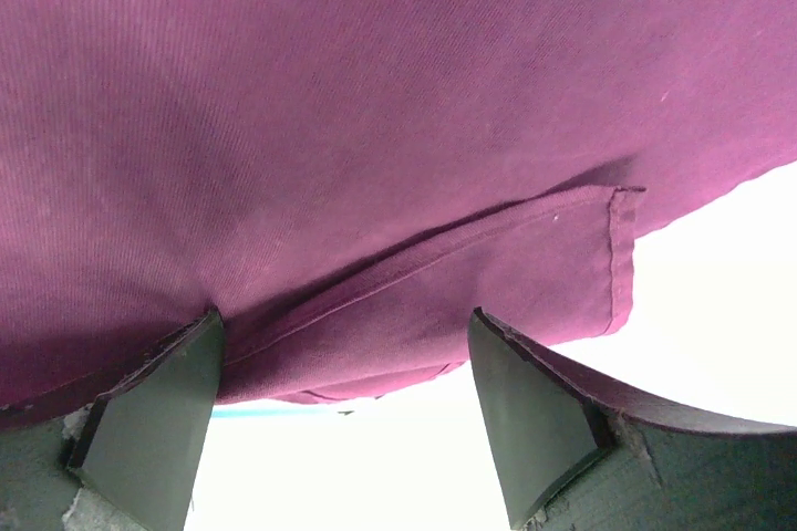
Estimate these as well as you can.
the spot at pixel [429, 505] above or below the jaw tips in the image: below
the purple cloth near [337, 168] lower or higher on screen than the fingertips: higher
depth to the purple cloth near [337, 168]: 10.9 cm
